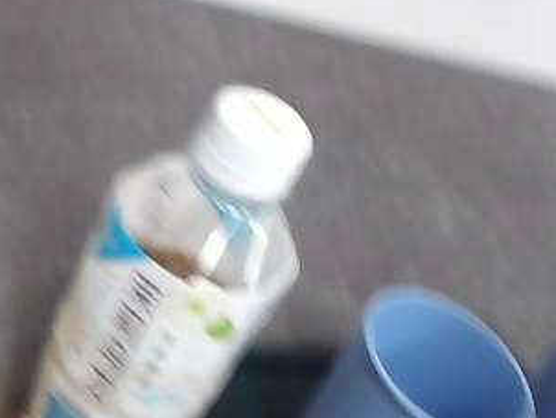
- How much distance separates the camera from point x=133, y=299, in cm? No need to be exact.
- About 26 cm.
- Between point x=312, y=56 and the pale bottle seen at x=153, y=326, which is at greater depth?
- Point x=312, y=56.
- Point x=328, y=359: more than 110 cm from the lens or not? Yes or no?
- No
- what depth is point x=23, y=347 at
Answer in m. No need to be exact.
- It's roughly 0.41 m from the lens.
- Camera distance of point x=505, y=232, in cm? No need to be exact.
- 71 cm from the camera.
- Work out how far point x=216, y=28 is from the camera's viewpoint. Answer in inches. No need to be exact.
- It's 30 in away.
